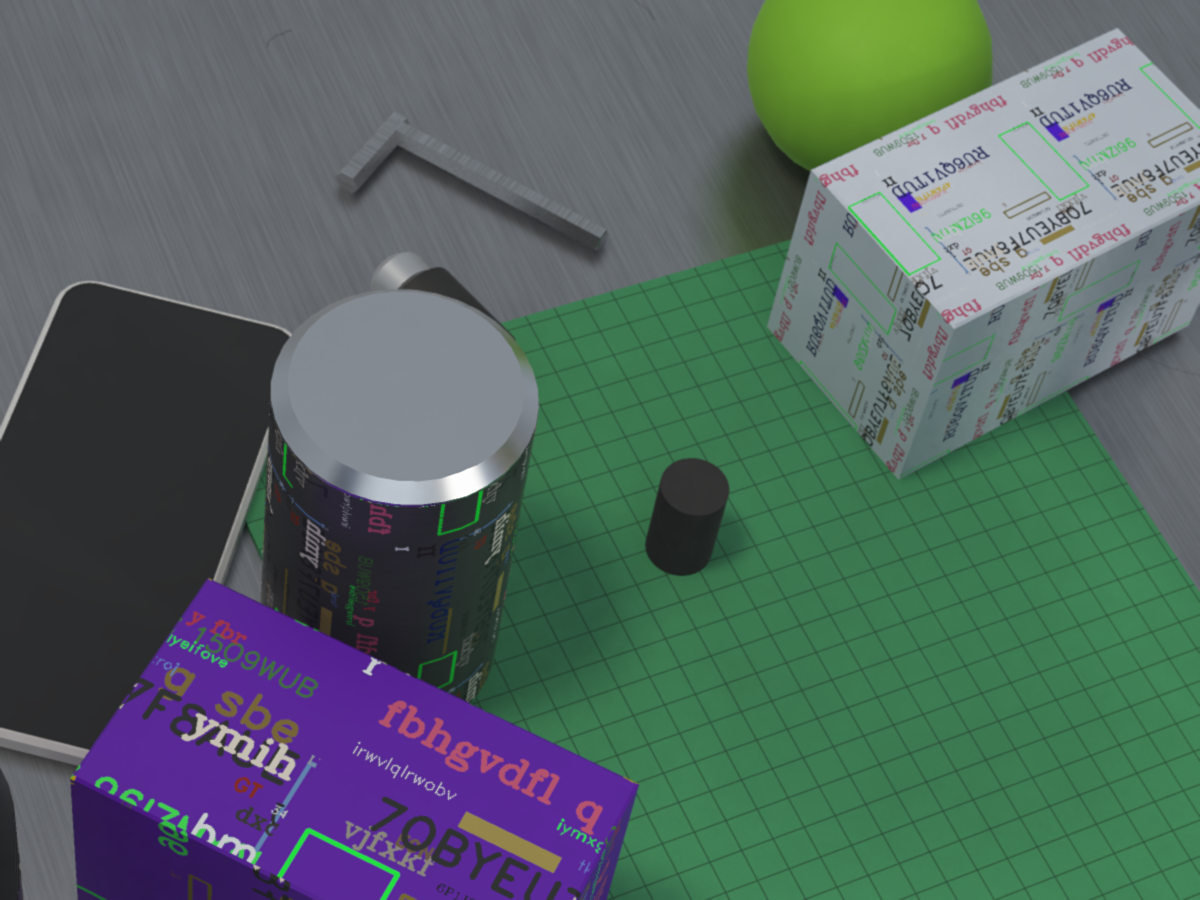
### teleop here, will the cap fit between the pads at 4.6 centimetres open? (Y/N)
Y.

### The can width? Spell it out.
Six centimetres.

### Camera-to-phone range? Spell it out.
Seventy-nine centimetres.

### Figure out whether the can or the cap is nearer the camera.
The can.

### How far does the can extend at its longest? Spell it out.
Nine centimetres.

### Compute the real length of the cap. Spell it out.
Four centimetres.

